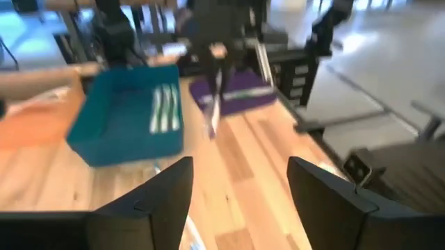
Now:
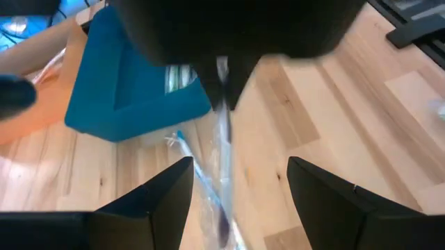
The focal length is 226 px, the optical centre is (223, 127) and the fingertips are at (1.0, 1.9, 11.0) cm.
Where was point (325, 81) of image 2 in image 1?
[259, 144]
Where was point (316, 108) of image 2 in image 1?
[252, 159]
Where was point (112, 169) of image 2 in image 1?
[88, 188]
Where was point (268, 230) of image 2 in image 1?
[218, 232]
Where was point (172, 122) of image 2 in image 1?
[149, 156]
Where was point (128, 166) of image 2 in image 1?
[105, 186]
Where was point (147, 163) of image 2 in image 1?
[123, 185]
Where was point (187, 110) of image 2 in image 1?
[164, 148]
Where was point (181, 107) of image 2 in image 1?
[163, 144]
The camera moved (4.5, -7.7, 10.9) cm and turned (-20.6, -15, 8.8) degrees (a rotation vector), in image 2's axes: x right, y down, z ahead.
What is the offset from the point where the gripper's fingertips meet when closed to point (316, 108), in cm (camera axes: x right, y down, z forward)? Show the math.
Same point in image 1: (252, 159)
Lens distortion: small
Without the rotation = (252, 159) rotated by (20.6, 15, -8.8) degrees = (316, 66)
Disparity in y = 66 - 108 = -42 px
Pixels from centre = 66 - 127 = -61 px
Depth = (focal length · move down - pixels from centre · move ahead) / disparity = (226 · (-7.7) - (-61) · 10.9) / (-42) = (-1740.2 - (-664.9)) / (-42) = -1075.3 / (-42) = 25.6 cm
Right of the camera = (x - centre x) · depth / focal length = (316 - 223) · 25.6 / 226 = 10.5 cm
Down from the camera = (y - centre y) · depth / focal length = (108 - 127) · 25.6 / 226 = -2.2 cm
From the fingertips = (right, down, depth) - fingertips = (10.5, -2.2, 25.6) - (1.0, 1.9, 11.0) = (9.5, -4.1, 14.6) cm
Between the fingers? no
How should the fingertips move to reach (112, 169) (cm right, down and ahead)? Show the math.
Same point in image 1: (88, 188)
Lens distortion: small
Without the rotation = (88, 188) rotated by (20.6, 15, -8.8) degrees = (166, 116)
Disparity in x = 166 - 112 = 54 px
Pixels from centre = 166 - 223 = -57 px
Depth = (focal length · move right - pixels from centre · move ahead) / disparity = (226 · 4.5 - (-57) · 10.9) / 54 = (1017 - (-621.3)) / 54 = 1638.3 / 54 = 30.3 cm
Right of the camera ≈ -15.0 cm
Down from the camera ≈ 5.8 cm
From the fingertips = (right, down, depth) - fingertips = (-15.0, 5.8, 30.3) - (1.0, 1.9, 11.0) = (-16.0, 3.9, 19.3) cm
Between the fingers? no
